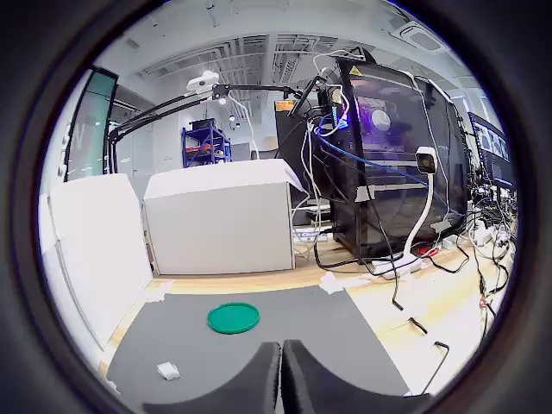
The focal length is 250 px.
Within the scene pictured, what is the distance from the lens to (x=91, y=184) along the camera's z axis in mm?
280

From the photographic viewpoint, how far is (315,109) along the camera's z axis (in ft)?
1.905

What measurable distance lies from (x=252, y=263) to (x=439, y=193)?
1.698 feet

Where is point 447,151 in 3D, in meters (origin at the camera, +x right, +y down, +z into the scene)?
(0.482, -0.179, 0.481)

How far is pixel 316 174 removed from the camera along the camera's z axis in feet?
2.112

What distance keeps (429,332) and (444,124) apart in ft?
1.864

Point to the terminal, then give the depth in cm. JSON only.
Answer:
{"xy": [168, 371], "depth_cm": 18.5}

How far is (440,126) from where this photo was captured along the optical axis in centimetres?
46.4

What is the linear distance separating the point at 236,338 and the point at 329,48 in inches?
157.18

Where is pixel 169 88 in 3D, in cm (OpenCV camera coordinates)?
(-219.8, -253.5, 367.2)

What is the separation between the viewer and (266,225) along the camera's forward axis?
1.687 ft

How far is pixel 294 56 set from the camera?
10.938 feet

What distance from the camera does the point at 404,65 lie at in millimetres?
2638

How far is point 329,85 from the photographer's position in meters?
0.491

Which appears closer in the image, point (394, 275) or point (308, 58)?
point (394, 275)

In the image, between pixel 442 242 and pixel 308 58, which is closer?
pixel 442 242

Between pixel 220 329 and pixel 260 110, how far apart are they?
5.285m

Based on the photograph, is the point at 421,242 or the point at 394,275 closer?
the point at 394,275
